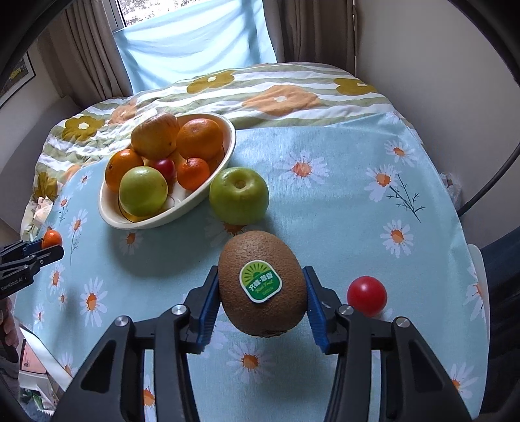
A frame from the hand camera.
Q: Is it correct to say that the kiwi sits nearer to the camera than the red apple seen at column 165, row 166?
A: yes
Q: Of the red apple or the kiwi, which one would someone be wrong to call the one on the right in this photo?
A: the red apple
Q: To bring the red apple to the middle of the view, should the image content be dragged right or left?
A: right
Q: Scanning the photo from top to bottom, which of the kiwi or the small orange fruit seen at column 194, row 172 would you reach first?
A: the small orange fruit
Q: When painting this scene from back to front, would the red apple be painted after the kiwi?
A: no
Q: After img = np.flipud(img), which side of the kiwi is the small orange fruit seen at column 194, row 172 on, left or right?
A: left
